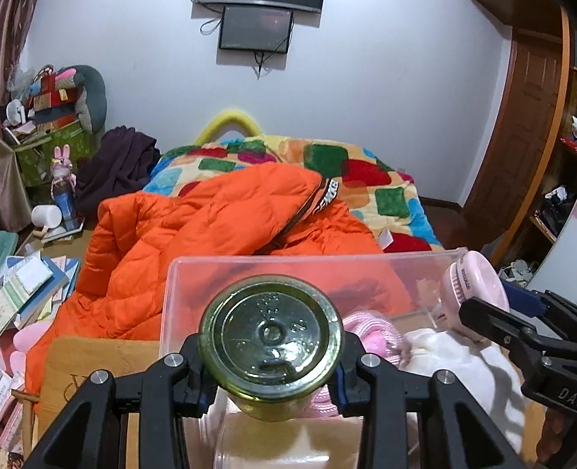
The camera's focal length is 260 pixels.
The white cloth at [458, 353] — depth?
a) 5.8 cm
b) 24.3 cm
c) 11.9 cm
c
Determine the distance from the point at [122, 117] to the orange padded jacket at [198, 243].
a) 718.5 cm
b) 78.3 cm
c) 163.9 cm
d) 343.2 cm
c
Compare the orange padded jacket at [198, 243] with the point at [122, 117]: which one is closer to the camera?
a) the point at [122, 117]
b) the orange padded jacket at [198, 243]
b
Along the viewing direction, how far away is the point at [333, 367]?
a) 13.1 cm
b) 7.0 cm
b
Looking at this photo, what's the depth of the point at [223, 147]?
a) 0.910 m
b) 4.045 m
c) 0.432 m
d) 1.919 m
a
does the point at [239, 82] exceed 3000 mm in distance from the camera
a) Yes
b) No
b
